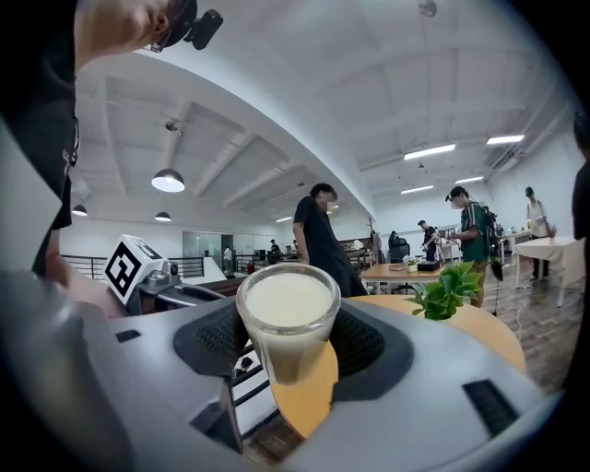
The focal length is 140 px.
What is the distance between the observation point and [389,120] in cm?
212.0

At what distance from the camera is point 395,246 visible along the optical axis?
2637 mm

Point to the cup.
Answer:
[288, 323]

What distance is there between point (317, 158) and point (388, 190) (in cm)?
499.9

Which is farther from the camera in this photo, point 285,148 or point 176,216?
point 176,216

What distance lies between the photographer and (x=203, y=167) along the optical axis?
12.155ft

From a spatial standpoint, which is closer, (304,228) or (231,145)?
(304,228)

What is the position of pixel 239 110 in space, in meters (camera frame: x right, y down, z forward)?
(-0.428, -0.959, 0.845)

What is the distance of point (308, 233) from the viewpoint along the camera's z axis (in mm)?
1186

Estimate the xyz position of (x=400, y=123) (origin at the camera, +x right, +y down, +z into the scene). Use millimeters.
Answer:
(2343, -2375, 2140)

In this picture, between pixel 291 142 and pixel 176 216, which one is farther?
pixel 176 216

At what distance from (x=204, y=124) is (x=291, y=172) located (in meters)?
2.71

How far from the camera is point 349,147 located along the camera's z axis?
3.11m

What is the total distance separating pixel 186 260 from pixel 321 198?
652.3cm

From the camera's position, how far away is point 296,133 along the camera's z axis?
1250mm

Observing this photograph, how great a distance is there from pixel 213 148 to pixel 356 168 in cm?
395.8

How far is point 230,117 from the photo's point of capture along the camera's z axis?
2.976 feet

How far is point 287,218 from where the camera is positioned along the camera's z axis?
6721 millimetres
